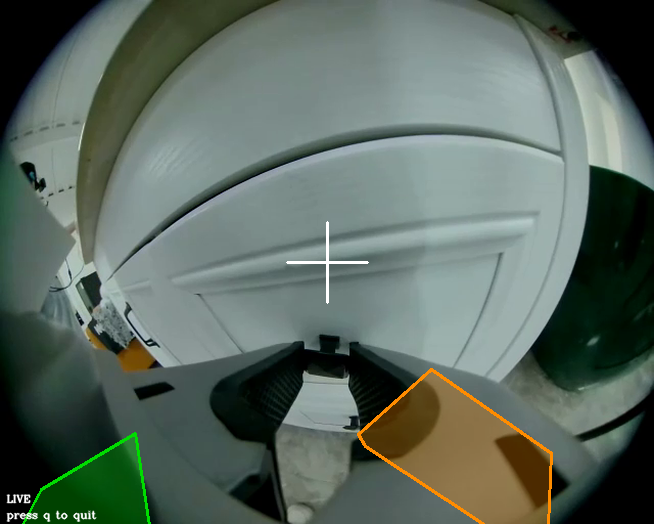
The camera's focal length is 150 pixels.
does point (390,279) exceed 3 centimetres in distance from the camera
yes
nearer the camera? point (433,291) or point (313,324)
point (433,291)
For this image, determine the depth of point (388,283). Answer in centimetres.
7.0 centimetres
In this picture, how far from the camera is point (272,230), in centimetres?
6.2 centimetres
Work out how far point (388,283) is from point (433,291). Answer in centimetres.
2.5 centimetres
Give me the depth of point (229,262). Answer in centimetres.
7.7 centimetres
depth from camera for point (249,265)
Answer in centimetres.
7.4 centimetres
